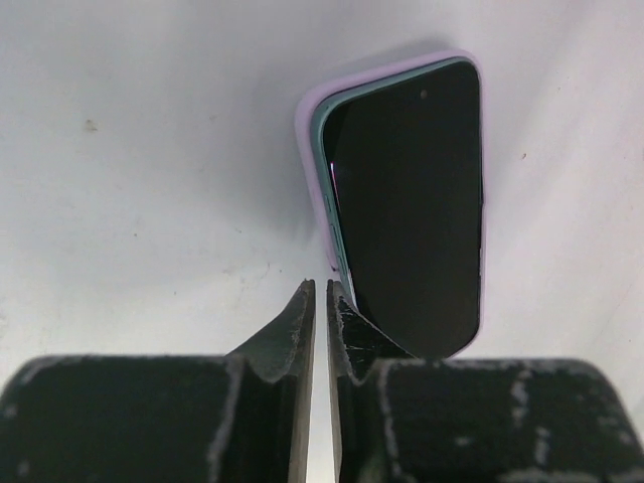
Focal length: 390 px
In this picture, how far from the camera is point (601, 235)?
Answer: 0.237 metres
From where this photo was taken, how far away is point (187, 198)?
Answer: 0.137 metres
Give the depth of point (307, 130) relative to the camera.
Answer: 0.143 metres
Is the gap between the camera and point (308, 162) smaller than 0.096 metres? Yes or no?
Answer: no
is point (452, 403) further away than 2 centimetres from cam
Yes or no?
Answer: yes
